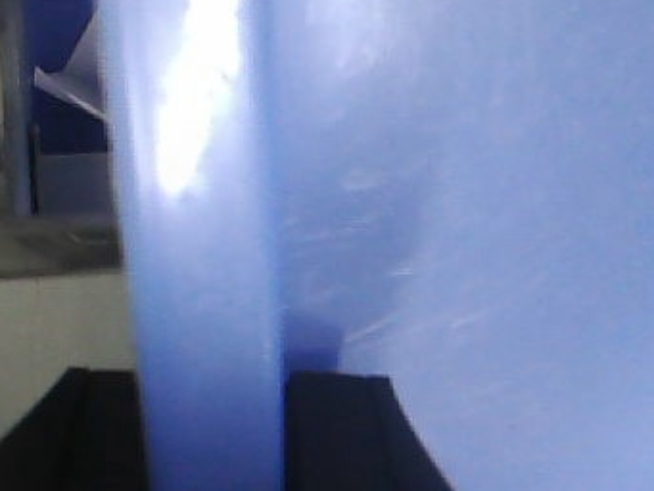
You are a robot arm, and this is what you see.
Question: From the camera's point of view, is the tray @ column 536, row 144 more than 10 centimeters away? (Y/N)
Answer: Y

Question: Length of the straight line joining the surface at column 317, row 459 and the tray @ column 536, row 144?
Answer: They're about 6.4 centimeters apart.

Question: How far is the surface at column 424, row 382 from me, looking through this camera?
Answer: The surface at column 424, row 382 sits about 14.4 centimeters away.

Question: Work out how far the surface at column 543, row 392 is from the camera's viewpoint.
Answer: About 15.3 centimeters.

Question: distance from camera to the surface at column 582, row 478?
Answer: I'd say 16.2 centimeters.

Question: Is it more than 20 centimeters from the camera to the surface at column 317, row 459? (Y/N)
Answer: N

